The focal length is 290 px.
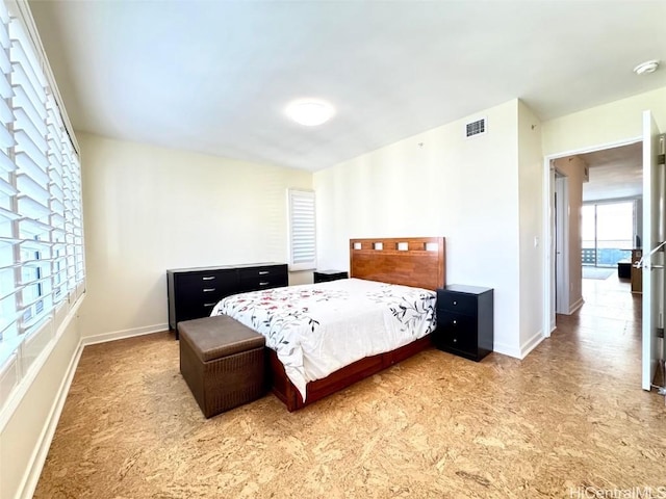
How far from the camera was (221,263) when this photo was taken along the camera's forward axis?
4.77m

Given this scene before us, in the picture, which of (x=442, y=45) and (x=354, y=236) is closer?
(x=442, y=45)

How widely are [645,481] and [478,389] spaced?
3.32 ft

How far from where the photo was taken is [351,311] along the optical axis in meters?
2.56

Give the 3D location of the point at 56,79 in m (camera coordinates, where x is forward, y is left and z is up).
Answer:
(2.44, 2.36, 1.45)

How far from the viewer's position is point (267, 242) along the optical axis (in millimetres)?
5266

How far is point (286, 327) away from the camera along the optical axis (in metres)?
2.18

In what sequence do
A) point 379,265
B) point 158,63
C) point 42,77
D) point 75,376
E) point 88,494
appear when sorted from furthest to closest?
1. point 379,265
2. point 75,376
3. point 158,63
4. point 42,77
5. point 88,494

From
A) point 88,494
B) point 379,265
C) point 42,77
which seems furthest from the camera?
point 379,265

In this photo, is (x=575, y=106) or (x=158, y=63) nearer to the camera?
(x=158, y=63)

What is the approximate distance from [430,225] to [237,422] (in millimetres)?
3086

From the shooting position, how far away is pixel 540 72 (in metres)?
2.49

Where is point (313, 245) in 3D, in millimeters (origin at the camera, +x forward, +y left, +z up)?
(5875, 395, 75)

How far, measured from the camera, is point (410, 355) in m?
3.09

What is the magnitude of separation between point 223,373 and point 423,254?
274 centimetres

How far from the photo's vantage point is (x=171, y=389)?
250cm

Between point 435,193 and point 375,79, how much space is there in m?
1.73

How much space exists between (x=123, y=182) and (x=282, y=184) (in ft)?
8.11

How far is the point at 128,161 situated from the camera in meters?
3.96

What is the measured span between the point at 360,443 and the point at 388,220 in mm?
3148

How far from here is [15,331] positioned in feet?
4.31

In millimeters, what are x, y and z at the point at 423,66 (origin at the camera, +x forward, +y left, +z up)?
(2346, -738, 1506)

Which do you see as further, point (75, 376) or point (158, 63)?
point (75, 376)
